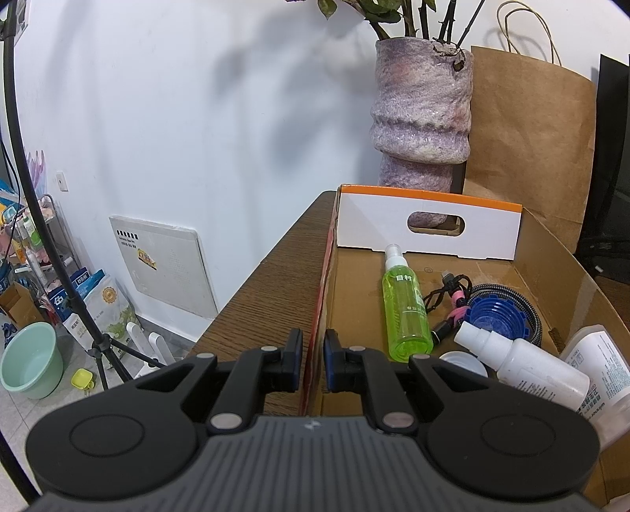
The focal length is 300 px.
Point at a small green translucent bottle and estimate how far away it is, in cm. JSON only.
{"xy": [405, 313], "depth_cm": 20.5}
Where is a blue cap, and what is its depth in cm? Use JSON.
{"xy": [491, 313], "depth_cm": 19.5}
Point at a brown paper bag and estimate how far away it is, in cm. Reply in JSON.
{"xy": [532, 132], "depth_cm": 28.1}
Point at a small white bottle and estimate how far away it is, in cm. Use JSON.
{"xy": [521, 365], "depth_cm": 13.0}
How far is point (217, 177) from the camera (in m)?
0.587
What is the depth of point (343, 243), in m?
0.323
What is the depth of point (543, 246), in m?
0.240
